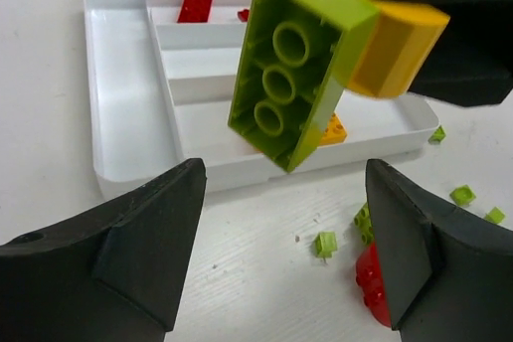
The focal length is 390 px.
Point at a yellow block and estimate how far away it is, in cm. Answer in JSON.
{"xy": [408, 30], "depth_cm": 11.7}
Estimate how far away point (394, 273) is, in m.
0.11
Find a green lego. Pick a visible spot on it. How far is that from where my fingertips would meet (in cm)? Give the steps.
Where the fingertips would meet: at (290, 167), depth ≈ 14.9 cm
Green lego: at (310, 27), depth ≈ 11.4 cm
Ahead = object depth - fingertip depth = 11.4 - 14.9 = -3.5 cm
Right of the fingertips ≈ 0.7 cm
Down from the fingertips ≈ -4.5 cm
Straight-line distance = √(ahead² + right² + down²) = √((-3.5)² + 0.7² + (-4.5)²) = 5.7 cm
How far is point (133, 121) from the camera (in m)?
0.35
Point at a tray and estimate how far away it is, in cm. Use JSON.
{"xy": [160, 74], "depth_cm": 37.8}
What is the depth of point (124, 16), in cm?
43.9
